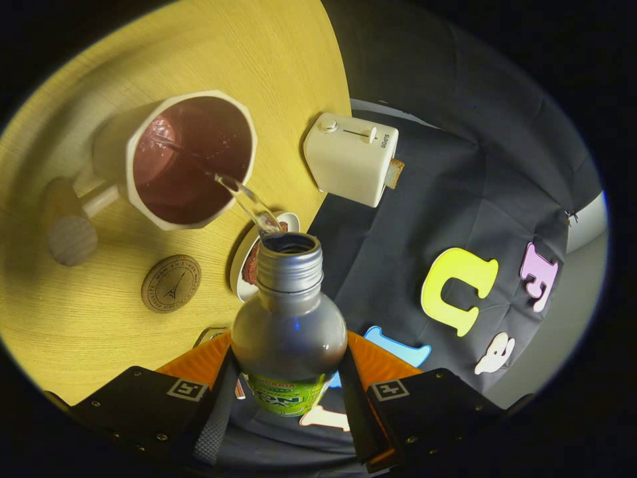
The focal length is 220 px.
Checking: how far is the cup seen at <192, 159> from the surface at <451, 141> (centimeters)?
95.7 centimeters

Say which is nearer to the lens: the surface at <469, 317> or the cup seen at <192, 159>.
the cup seen at <192, 159>

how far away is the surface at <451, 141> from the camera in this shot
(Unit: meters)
0.697 meters

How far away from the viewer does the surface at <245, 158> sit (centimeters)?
12.7 centimeters

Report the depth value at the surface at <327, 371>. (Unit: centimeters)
9.5 centimeters

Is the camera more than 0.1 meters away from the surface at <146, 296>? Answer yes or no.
yes

